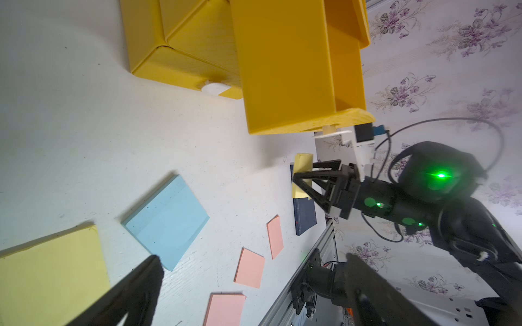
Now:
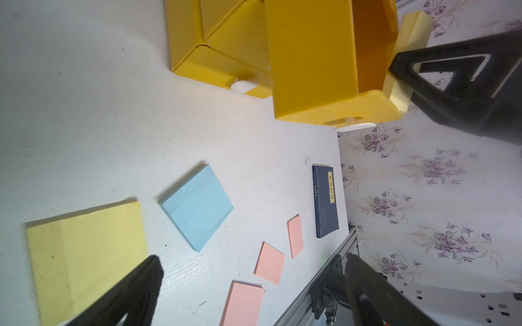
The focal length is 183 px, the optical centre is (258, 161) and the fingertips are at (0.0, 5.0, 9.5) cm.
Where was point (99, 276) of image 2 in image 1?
[49, 317]
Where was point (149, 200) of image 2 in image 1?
[109, 222]
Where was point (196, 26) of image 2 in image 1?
[155, 25]
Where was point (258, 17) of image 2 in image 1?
[224, 19]
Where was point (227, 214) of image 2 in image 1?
[202, 225]
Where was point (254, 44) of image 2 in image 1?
[223, 46]
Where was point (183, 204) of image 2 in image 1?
[152, 222]
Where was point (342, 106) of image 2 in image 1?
[319, 121]
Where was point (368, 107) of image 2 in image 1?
[346, 118]
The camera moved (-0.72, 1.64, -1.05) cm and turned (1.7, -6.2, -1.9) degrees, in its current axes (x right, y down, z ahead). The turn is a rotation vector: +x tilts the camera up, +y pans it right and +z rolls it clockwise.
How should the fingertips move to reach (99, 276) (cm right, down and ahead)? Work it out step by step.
Match in image 1: (49, 317)
Lens distortion: small
With the camera's turn undone = (49, 317) rotated by (-1.7, 6.2, 1.9) degrees = (81, 303)
Shift in y = 303 - 276 = 27 px
Pixels from centre = 303 - 161 = 142 px
Depth = (focal length × move down - pixels from centre × move ahead) / shift = (183 × 1.64 - 142 × (-1.05)) / 27 = (300.12 - (-149.1)) / 27 = 449.22 / 27 = 16.6 cm
Right of the camera ≈ -14.4 cm
Down from the camera ≈ 9.9 cm
Offset = (right, down, depth) - fingertips = (-14.4, 9.9, 16.6) - (0.0, 5.0, 9.5) = (-14.4, 4.9, 7.1) cm
Would closing now pinch that exact spot? no
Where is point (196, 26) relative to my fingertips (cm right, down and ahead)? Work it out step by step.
Match in image 1: (155, 25)
Lens distortion: small, but non-square pixels can throw off triangulation
Depth by eye ≈ 18.7 cm
Right of the camera ≈ -6.3 cm
Down from the camera ≈ -12.9 cm
Offset = (right, down, depth) - fingertips = (-6.3, -12.9, 18.7) - (0.0, 5.0, 9.5) = (-6.3, -17.9, 9.2) cm
Would closing now pinch that exact spot? no
